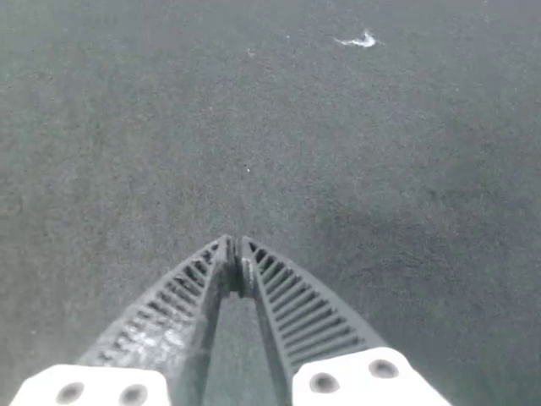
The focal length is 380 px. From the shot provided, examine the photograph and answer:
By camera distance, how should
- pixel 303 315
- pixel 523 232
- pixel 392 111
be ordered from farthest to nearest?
pixel 392 111
pixel 523 232
pixel 303 315

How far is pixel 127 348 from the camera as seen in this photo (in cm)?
8.7

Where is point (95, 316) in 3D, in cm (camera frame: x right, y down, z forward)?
(-8.2, 5.8, 18.7)

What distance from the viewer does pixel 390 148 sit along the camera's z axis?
207 mm

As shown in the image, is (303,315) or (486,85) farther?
(486,85)

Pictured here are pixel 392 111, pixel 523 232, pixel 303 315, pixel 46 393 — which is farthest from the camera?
pixel 392 111

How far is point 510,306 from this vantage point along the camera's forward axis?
0.561 feet

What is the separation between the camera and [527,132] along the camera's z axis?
0.666 ft

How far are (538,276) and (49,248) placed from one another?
0.789ft

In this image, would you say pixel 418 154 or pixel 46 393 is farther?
pixel 418 154

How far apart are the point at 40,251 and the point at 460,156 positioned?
22.6 centimetres

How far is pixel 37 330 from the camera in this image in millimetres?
188

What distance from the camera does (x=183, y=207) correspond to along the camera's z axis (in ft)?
0.675

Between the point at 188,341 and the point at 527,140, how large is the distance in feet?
0.660

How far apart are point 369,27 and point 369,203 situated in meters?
0.119

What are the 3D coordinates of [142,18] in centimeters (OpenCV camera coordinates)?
(-8.5, -12.3, 26.5)

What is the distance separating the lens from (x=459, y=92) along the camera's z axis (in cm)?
21.6

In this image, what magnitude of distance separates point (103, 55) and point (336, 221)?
188 mm

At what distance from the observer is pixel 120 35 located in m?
0.261

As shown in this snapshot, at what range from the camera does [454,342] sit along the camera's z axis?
0.168 meters

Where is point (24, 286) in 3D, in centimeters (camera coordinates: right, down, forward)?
(-12.4, 4.6, 19.7)

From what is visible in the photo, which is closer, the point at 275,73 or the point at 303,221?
the point at 303,221

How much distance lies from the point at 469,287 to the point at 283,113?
131 millimetres
